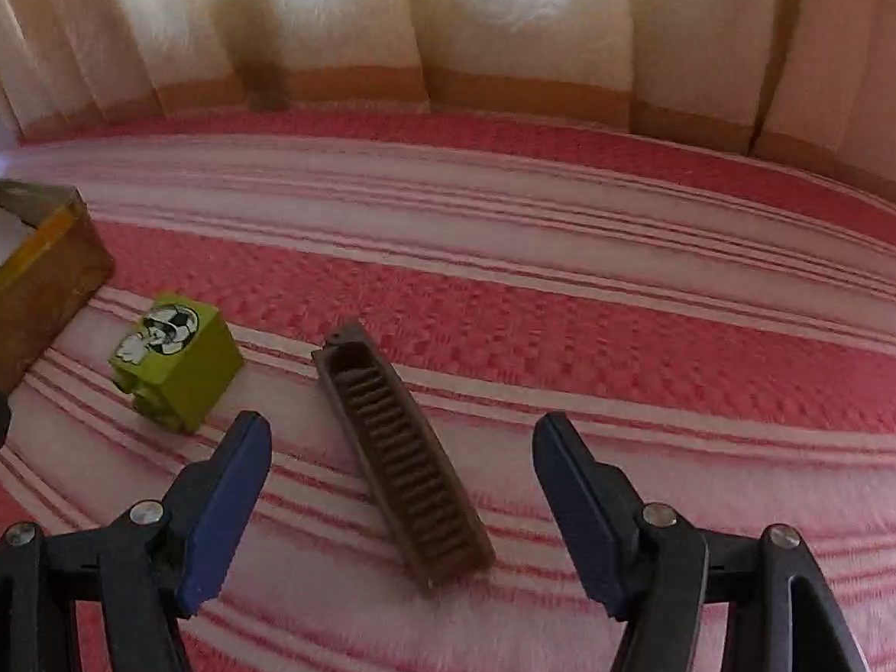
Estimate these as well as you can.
Prompt: Looking at the narrow tray, how wide is it?
A) 1.2 centimetres
B) 0.7 centimetres
C) 2.3 centimetres
D) 4.2 centimetres
Response: C

Prompt: How far from the camera would you say the narrow tray is?
A) 12.0 centimetres
B) 34.7 centimetres
C) 59.0 centimetres
D) 20.4 centimetres
Response: A

